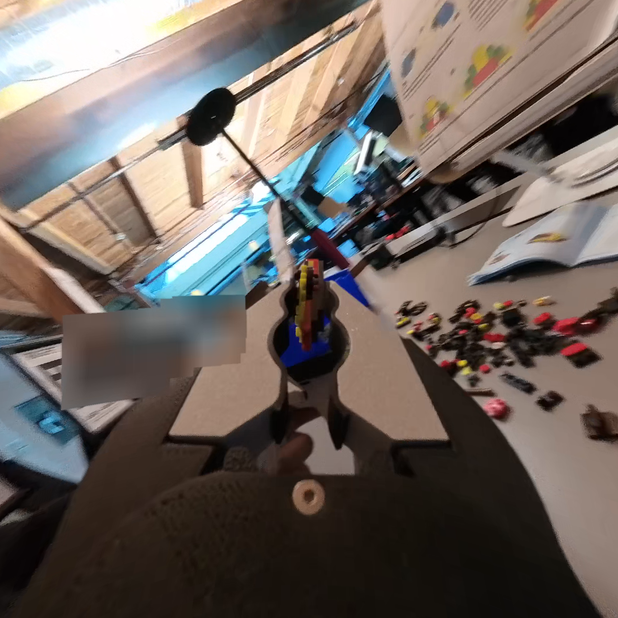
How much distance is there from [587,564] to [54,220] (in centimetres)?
515.5

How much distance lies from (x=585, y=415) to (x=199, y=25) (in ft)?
11.41

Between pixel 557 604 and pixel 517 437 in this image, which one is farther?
pixel 517 437

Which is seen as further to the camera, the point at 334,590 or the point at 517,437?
the point at 517,437

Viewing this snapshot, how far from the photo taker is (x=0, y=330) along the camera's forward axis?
13.799ft

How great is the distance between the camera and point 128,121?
213.3cm

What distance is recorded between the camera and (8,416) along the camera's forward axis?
3252mm

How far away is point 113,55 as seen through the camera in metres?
1.94

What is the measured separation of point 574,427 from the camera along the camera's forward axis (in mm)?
180

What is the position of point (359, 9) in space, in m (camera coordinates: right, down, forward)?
(0.803, -4.753, 4.327)

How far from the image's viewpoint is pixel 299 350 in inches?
19.20

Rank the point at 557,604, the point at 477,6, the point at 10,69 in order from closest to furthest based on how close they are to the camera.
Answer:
the point at 557,604 → the point at 477,6 → the point at 10,69

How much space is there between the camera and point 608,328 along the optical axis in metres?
0.21

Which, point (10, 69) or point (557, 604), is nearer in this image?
point (557, 604)

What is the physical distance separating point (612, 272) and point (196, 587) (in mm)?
367

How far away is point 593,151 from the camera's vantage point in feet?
1.44

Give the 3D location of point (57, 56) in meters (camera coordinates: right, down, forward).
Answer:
(-1.443, -1.450, 1.581)

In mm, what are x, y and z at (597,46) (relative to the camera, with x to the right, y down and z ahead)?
(288, -261, 270)

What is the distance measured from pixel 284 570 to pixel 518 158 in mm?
595

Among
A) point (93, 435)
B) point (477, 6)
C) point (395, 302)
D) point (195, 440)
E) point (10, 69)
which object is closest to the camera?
point (195, 440)

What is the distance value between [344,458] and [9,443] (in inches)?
176.20

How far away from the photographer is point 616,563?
128 mm

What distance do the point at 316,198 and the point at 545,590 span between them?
3286mm
